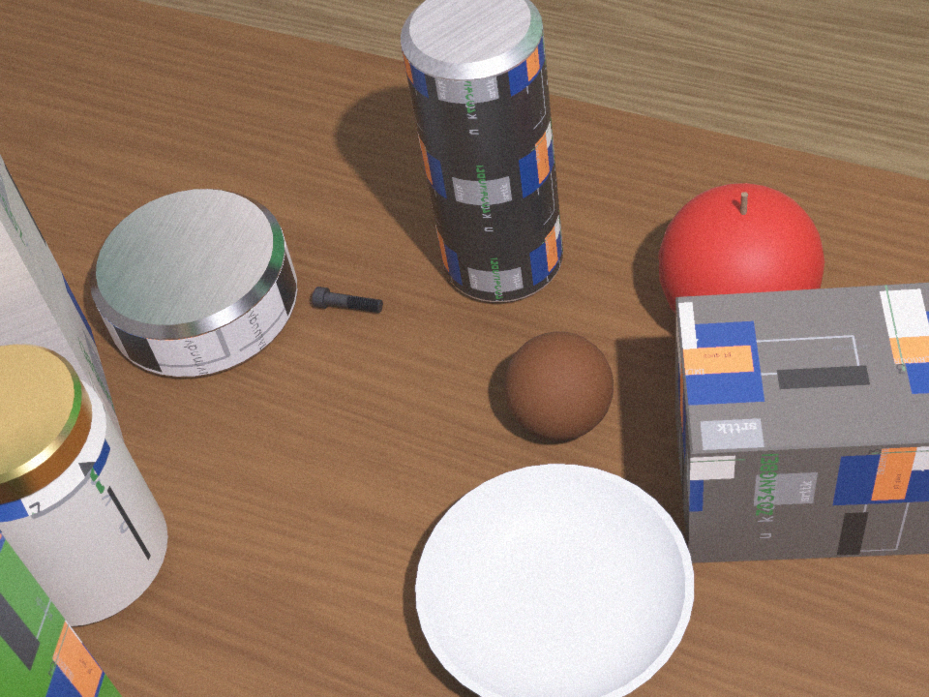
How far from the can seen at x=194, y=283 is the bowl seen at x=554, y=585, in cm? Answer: 19.9 centimeters
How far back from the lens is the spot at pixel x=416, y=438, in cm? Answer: 56.9 centimeters
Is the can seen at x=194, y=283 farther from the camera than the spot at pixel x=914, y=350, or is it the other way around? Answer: the can seen at x=194, y=283
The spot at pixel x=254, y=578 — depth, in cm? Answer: 53.8 centimeters
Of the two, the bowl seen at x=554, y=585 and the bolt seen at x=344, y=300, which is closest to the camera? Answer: the bowl
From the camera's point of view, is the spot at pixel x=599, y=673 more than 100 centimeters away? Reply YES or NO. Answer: NO
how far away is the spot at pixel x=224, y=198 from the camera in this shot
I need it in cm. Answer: 61.6 centimeters
